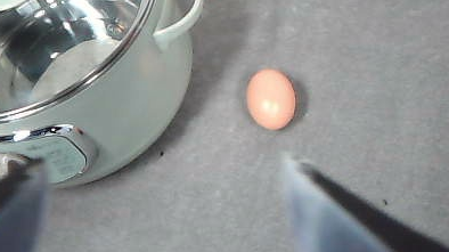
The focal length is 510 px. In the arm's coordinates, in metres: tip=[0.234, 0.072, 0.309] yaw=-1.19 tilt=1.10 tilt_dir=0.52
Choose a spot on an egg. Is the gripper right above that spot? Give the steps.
Egg: at (272, 97)
Spot straight below the gripper: below the image
Error right in the image ≈ 0.025 m
Error up in the image ≈ 0.203 m
Image right, in the arm's axes = (cos(yaw), sin(yaw)) = (cos(-1.19), sin(-1.19)) = (0.372, -0.928)
Image up, in the arm's axes = (-sin(yaw), cos(yaw)) = (0.928, 0.372)
Move = error right · image right + error up · image up = 0.025 · (0.372, -0.928) + 0.203 · (0.928, 0.372) = (0.198, 0.052) m
Goal = tip + move = (0.234, 0.072) + (0.198, 0.052) = (0.432, 0.124) m
Distance to move = √(0.198² + 0.052²) = 0.205 m
Lined up (within 0.02 m)? 0.205 ≥ 0.02, so no
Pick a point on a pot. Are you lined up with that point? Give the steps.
Pot: at (138, 88)
Spot straight below the gripper: below the image
Error right in the image ≈ -0.079 m
Error up in the image ≈ 0.191 m
Image right, in the arm's axes = (cos(yaw), sin(yaw)) = (cos(-1.19), sin(-1.19)) = (0.372, -0.928)
Image up, in the arm's axes = (-sin(yaw), cos(yaw)) = (0.928, 0.372)
Move = error right · image right + error up · image up = -0.079 · (0.372, -0.928) + 0.191 · (0.928, 0.372) = (0.148, 0.144) m
Goal = tip + move = (0.234, 0.072) + (0.148, 0.144) = (0.382, 0.216) m
Distance to move = √(0.148² + 0.144²) = 0.206 m
Lined up (within 0.02 m)? 0.206 ≥ 0.02, so no
